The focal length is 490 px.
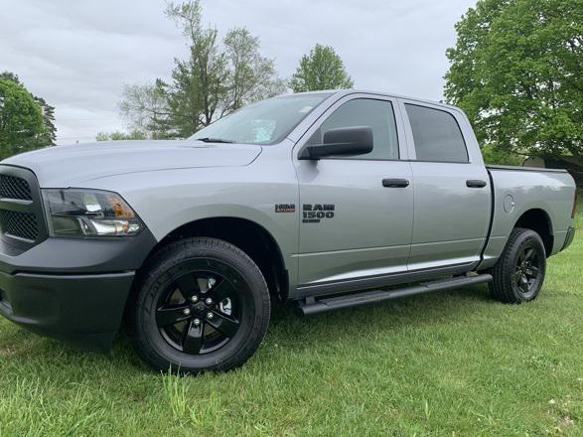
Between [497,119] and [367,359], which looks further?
[497,119]

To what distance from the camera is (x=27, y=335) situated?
3392 millimetres

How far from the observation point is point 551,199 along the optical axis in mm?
5172

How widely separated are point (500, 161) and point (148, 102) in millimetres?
28636

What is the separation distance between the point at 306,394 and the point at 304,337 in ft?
3.22

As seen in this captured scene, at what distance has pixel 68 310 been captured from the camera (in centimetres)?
247

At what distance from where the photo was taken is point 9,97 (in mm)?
61605

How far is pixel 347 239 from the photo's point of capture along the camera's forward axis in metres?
3.37

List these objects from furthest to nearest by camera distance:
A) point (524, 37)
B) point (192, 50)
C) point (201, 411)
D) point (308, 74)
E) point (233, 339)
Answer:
point (308, 74) > point (192, 50) > point (524, 37) > point (233, 339) > point (201, 411)

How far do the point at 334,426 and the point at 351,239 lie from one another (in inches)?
53.3

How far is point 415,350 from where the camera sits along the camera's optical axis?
346 centimetres

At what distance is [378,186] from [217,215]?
1.28 m

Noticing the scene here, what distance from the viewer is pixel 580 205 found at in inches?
919

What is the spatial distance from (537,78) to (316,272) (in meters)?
25.8

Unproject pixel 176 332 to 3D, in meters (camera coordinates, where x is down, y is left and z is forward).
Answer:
(0.67, 0.68, 2.89)

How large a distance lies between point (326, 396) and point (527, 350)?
1.68 m

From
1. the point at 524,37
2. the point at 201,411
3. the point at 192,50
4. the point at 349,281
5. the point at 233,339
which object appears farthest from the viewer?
the point at 192,50

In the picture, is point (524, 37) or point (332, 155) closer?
point (332, 155)

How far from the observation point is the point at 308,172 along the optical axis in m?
3.18

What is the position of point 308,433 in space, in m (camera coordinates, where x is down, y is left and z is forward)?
(1.00, -0.08, 2.29)

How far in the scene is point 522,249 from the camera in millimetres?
4936

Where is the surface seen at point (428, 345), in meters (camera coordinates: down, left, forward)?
(0.91, -0.98, 3.53)
